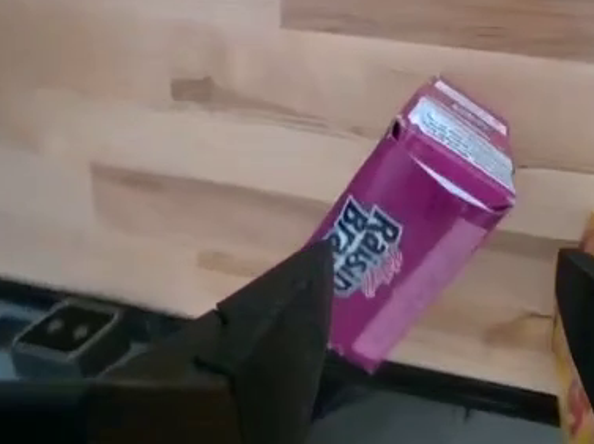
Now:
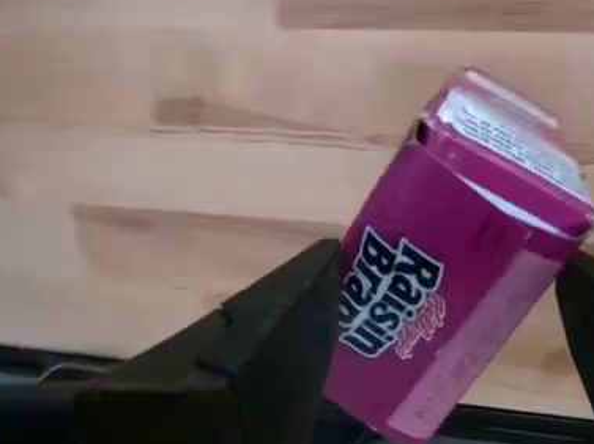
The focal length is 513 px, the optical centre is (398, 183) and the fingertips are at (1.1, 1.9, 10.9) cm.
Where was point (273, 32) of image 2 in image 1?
[277, 31]
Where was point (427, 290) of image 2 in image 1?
[389, 244]
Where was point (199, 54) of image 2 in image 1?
[211, 44]
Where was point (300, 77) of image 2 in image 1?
[297, 72]
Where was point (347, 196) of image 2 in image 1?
[329, 177]
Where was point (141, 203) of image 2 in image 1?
[151, 168]
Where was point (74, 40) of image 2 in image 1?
[103, 22]
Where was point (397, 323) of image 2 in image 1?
[365, 269]
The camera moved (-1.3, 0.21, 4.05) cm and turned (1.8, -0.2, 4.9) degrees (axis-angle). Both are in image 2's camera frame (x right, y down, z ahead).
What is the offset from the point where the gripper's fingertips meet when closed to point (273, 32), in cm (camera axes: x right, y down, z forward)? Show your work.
Same point in image 1: (277, 31)
Lens distortion: small
Without the rotation = (277, 31) rotated by (-1.8, 0.2, -4.9) degrees = (268, 59)
Disparity in y = 59 - 32 = 27 px
Pixels from centre = 59 - 183 = -124 px
Depth = (focal length * move down - pixels from centre * move ahead) / disparity = (513 * 0.21 - (-124) * 4.05) / 27 = (107.73 - (-502.2)) / 27 = 609.93 / 27 = 22.6 cm
Right of the camera = (x - centre x) * depth / focal length = (273 - 398) * 22.6 / 513 = -5.5 cm
Down from the camera = (y - centre y) * depth / focal length = (32 - 183) * 22.6 / 513 = -6.7 cm
From the fingertips = (right, down, depth) - fingertips = (-5.5, -6.7, 22.6) - (1.1, 1.9, 10.9) = (-6.6, -8.6, 11.7) cm
If I closed now, would that point be between the fingertips? no
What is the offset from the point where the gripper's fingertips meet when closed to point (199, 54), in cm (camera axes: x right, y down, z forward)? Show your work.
Same point in image 1: (211, 44)
Lens distortion: small
Without the rotation = (211, 44) rotated by (-1.8, 0.2, -4.9) degrees = (204, 78)
Disparity in y = 78 - 54 = 24 px
Pixels from centre = 78 - 183 = -105 px
Depth = (focal length * move down - pixels from centre * move ahead) / disparity = (513 * 0.21 - (-105) * 4.05) / 24 = (107.73 - (-425.25)) / 24 = 532.98 / 24 = 22.2 cm
Right of the camera = (x - centre x) * depth / focal length = (199 - 398) * 22.2 / 513 = -8.6 cm
Down from the camera = (y - centre y) * depth / focal length = (54 - 183) * 22.2 / 513 = -5.6 cm
From the fingertips = (right, down, depth) - fingertips = (-8.6, -5.6, 22.2) - (1.1, 1.9, 10.9) = (-9.7, -7.5, 11.3) cm
If I closed now, would that point be between the fingertips? no
